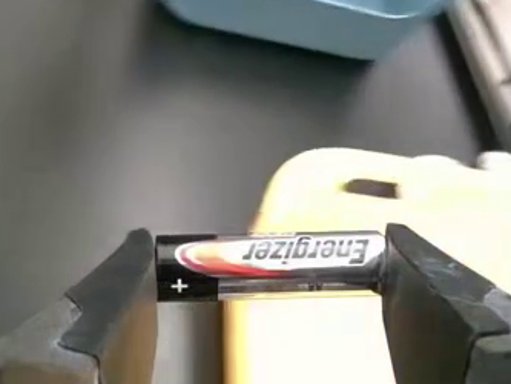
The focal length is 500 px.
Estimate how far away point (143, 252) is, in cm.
9.3
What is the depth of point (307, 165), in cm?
29.9
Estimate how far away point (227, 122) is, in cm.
47.7
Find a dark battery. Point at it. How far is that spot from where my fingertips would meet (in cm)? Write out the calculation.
Where the fingertips would meet: pixel (247, 256), depth ≈ 10.9 cm
Dark battery: pixel (215, 268), depth ≈ 10.7 cm
Forward = object depth − fingertip depth = 10.7 − 10.9 = -0.2 cm
Right of the fingertips ≈ -0.7 cm
Down from the fingertips ≈ 0.2 cm
Distance = √(forward² + right² + down²) = √((-0.2)² + (-0.7)² + 0.2²) = 0.8 cm
